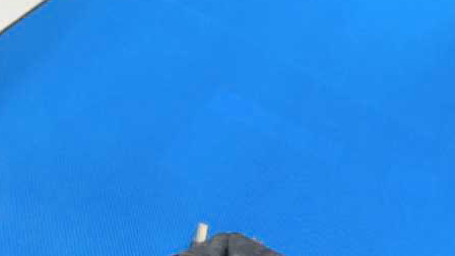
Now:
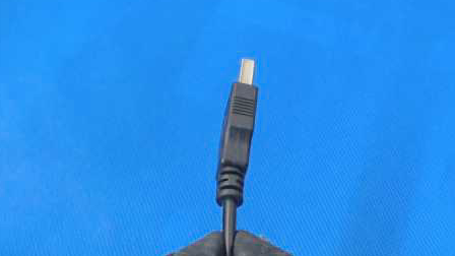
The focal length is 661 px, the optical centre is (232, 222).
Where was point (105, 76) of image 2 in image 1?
[98, 141]
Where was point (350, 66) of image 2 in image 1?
[322, 171]
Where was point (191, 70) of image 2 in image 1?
[178, 150]
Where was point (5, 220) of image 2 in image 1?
out of view
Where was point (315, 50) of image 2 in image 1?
[291, 153]
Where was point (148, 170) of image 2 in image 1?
[126, 228]
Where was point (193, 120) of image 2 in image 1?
[174, 192]
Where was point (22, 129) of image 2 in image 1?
[12, 172]
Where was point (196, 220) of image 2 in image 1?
out of view
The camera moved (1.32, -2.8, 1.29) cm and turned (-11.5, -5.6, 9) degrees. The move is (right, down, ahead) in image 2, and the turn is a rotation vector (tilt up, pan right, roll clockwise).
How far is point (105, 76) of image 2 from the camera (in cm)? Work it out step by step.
Match in image 1: (98, 141)
Lens distortion: small
With the camera's turn undone = (98, 141) rotated by (11.5, 5.6, -9) degrees = (138, 22)
Disparity in y = 22 - 76 = -54 px
Pixels from centre = 22 - 222 = -200 px
Depth = (focal length · move down - pixels from centre · move ahead) / disparity = (661 · (-2.8) - (-200) · 1.29) / (-54) = (-1850.8 - (-258)) / (-54) = -1592.8 / (-54) = 29.5 cm
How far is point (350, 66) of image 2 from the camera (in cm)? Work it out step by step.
Match in image 1: (322, 171)
Lens distortion: small
With the camera's turn undone = (322, 171) rotated by (11.5, 5.6, -9) degrees = (373, 12)
Disparity in y = 12 - 66 = -54 px
Pixels from centre = 12 - 222 = -210 px
Depth = (focal length · move down - pixels from centre · move ahead) / disparity = (661 · (-2.8) - (-210) · 1.29) / (-54) = (-1850.8 - (-270.9)) / (-54) = -1579.9 / (-54) = 29.3 cm
